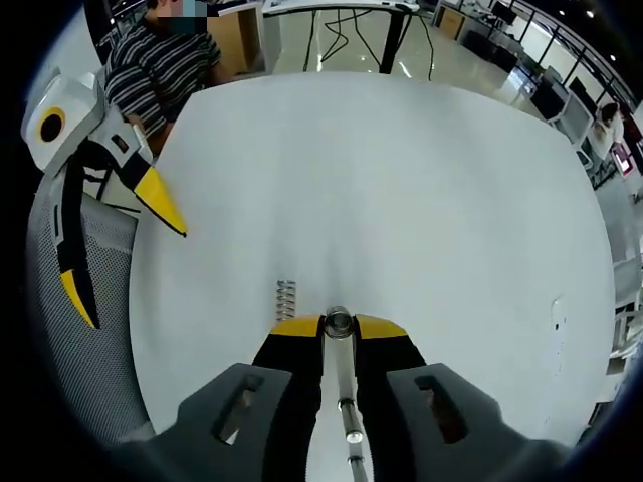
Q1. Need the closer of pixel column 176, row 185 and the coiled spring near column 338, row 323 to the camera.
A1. The nearer one is the coiled spring near column 338, row 323.

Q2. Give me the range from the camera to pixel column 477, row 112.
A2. Approximately 11.5 inches.

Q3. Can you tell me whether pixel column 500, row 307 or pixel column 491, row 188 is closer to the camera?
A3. That's pixel column 500, row 307.

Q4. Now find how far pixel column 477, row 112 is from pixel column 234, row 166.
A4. Around 17.1 inches, point to point.

